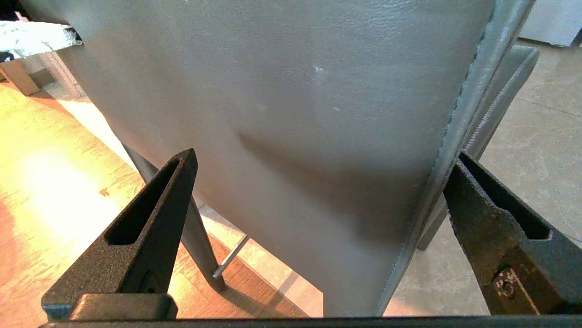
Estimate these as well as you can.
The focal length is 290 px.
Judging by eye, the spot at (383, 18) is 92mm from the camera.
The estimated depth of the spot at (413, 150) from the camera is 117mm.
The spot at (303, 37) sits 117mm from the camera.
The spot at (336, 111) sits 131mm from the camera.
As the crow flies, the spot at (303, 37) to the spot at (298, 89) is 26mm.
The camera is separated from the spot at (298, 89) by 137mm.
The spot at (342, 108) lies at roughly 127mm from the camera.
The segment joining the spot at (313, 28) and the spot at (413, 150) has a length of 61mm.
